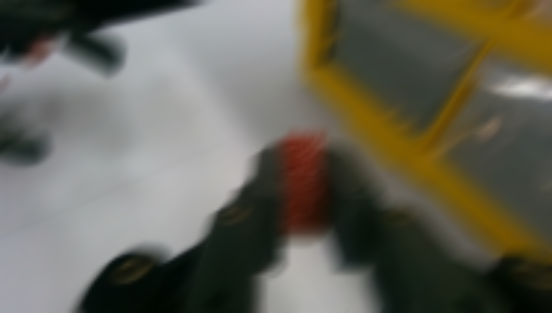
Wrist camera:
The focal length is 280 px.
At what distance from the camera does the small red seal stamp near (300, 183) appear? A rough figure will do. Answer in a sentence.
The small red seal stamp near (300, 183) has a depth from the camera of 9 centimeters.
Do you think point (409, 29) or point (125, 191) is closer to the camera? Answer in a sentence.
Between point (409, 29) and point (125, 191), the lens is nearest to point (409, 29).
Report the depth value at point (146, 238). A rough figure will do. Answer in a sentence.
Point (146, 238) appears at a camera distance of 19 centimeters.
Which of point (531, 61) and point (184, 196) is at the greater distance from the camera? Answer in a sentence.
In this photo, of point (531, 61) and point (184, 196), the more distant one is point (184, 196).
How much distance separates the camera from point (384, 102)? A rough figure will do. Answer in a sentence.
Looking through the camera, point (384, 102) is about 22 centimeters away.
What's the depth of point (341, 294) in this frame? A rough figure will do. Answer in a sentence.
Judging by eye, point (341, 294) is 17 centimeters from the camera.
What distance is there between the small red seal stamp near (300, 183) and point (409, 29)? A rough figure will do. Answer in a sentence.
distance from the small red seal stamp near (300, 183) to point (409, 29) is roughly 12 centimeters
